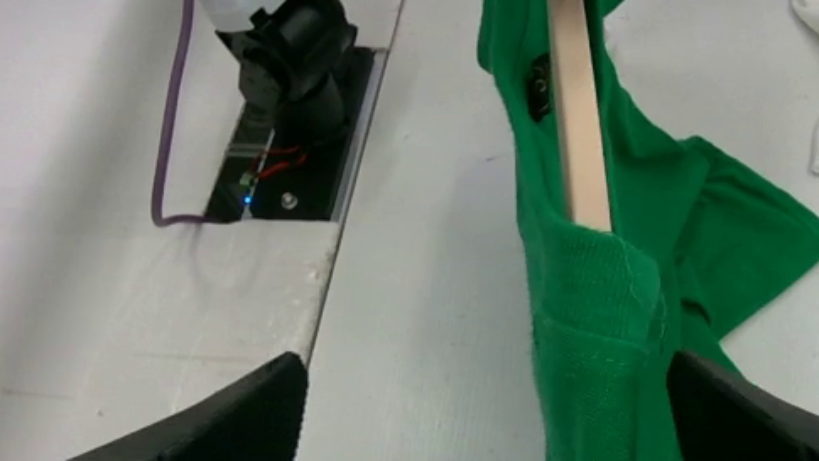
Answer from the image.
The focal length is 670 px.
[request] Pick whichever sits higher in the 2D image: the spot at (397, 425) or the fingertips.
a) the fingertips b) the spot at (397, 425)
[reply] a
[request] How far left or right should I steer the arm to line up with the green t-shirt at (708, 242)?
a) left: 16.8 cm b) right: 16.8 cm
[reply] b
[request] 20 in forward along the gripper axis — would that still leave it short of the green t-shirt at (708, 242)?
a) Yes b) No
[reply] b
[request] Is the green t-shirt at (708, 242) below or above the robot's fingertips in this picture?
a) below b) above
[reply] b
